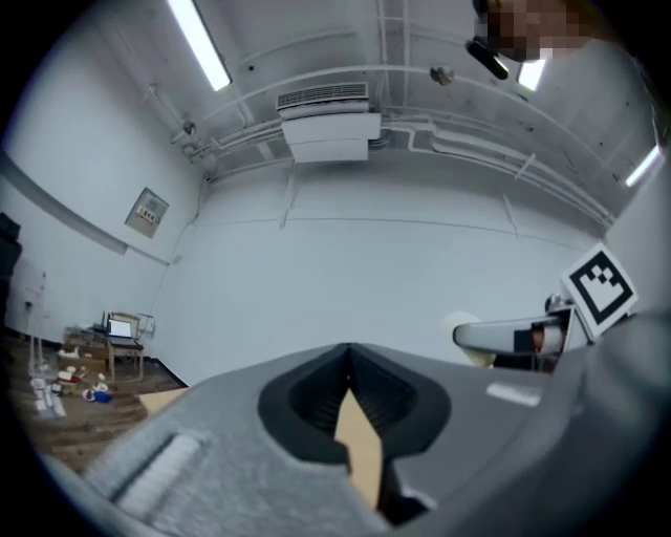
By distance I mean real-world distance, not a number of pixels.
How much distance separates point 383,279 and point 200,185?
11.490 ft

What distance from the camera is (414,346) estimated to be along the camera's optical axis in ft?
3.95

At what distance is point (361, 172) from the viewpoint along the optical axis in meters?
1.98

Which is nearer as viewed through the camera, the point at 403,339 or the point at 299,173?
the point at 403,339

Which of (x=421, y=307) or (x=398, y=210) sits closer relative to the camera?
(x=421, y=307)

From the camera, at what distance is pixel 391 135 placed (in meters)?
1.66

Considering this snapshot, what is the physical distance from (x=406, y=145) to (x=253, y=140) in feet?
6.96

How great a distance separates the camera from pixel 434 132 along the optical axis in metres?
1.22

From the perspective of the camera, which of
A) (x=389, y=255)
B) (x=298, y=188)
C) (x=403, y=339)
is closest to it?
(x=403, y=339)

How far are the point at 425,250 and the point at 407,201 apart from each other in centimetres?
65.5

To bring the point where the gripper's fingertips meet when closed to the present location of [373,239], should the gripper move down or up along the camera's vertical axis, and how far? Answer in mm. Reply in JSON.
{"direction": "up", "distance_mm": 335}

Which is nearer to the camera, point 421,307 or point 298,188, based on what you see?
point 421,307

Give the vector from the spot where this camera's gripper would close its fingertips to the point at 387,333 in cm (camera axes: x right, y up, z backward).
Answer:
(39.8, -52.0, -116.3)

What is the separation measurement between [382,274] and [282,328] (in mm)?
1065

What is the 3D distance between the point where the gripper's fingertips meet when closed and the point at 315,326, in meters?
1.35

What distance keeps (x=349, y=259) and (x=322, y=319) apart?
2.060 feet

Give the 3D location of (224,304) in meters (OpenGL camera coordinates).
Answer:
(-1.263, -0.418, -1.484)

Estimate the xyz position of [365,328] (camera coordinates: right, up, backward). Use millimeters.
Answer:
(217, -538, -1302)

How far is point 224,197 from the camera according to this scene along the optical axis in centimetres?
212.2

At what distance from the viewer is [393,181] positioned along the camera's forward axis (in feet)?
6.14

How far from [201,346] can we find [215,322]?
13.69 inches

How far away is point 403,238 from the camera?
1589 mm

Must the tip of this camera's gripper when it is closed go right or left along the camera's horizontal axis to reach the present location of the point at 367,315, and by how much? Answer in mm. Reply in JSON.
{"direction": "right", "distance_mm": 232}

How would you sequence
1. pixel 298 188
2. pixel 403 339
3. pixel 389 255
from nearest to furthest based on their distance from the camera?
pixel 403 339 → pixel 389 255 → pixel 298 188

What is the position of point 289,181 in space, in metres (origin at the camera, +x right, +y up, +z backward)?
(-0.712, 1.199, -2.026)

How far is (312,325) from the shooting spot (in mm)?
1351

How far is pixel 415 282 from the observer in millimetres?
1410
